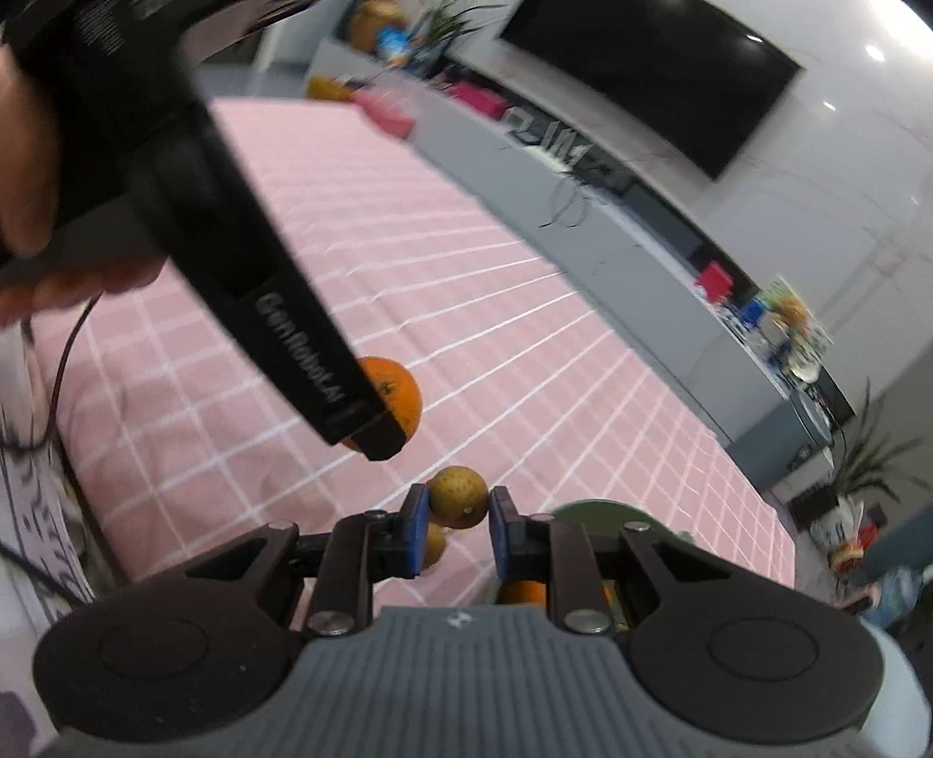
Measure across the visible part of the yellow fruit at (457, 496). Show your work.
Actual span ≈ 2.2 cm
Edge pixels: (457, 466), (457, 528)
Span in pixels = 528 − 466 = 62 px
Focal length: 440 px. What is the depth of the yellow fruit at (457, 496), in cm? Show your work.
Distance from the camera = focal length × actual span / span in pixels = 440 × 2.2 / 62 = 15.6 cm
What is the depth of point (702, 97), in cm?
123.5
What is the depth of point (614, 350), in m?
0.56
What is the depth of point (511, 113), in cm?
178.6
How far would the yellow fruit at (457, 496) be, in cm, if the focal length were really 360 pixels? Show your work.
Distance from the camera = focal length × actual span / span in pixels = 360 × 2.2 / 62 = 12.8 cm
